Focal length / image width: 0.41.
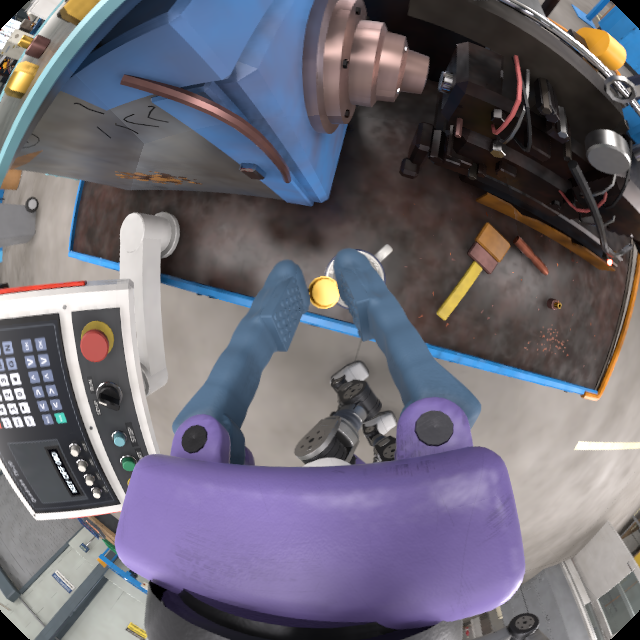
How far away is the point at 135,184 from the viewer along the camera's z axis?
0.40 m

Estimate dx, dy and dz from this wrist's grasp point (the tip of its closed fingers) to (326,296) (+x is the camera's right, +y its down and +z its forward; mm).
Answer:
(3, 9, 8)

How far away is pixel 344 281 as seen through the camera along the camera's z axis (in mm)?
110

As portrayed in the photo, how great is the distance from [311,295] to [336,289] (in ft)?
0.05

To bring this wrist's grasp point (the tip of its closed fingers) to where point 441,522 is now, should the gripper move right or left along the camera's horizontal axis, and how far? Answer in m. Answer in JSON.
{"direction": "right", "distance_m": 0.018}

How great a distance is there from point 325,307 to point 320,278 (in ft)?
0.05

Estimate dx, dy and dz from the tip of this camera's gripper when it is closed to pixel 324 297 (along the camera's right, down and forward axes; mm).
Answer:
(2, 9, 8)

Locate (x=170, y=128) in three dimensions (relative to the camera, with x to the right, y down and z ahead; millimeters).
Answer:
(-125, -161, 151)

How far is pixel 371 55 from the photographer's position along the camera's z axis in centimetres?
14.1

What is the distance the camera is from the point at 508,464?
127.9 centimetres

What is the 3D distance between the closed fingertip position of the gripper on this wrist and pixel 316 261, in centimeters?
32.3

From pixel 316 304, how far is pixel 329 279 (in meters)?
0.01

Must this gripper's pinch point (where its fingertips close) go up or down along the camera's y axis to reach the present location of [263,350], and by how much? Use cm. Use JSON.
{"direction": "down", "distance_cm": 3.4}

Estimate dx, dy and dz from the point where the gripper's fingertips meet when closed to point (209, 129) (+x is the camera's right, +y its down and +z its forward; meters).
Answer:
(-0.087, -0.127, 0.018)

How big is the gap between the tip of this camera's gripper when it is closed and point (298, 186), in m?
0.24

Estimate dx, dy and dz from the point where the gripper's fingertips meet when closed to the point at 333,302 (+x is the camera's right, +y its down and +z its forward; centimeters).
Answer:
(0.7, 1.2, 0.7)

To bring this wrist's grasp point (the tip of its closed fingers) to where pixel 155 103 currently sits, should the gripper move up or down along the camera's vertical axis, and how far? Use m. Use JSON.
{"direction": "up", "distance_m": 0.120}

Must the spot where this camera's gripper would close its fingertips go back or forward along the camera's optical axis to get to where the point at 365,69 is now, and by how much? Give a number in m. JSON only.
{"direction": "forward", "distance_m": 0.021}

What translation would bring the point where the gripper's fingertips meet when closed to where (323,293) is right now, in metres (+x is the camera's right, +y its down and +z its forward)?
(0.001, 0.007, 0.008)

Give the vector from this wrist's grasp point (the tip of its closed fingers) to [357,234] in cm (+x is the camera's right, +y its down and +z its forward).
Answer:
(6.4, -12.5, 29.3)
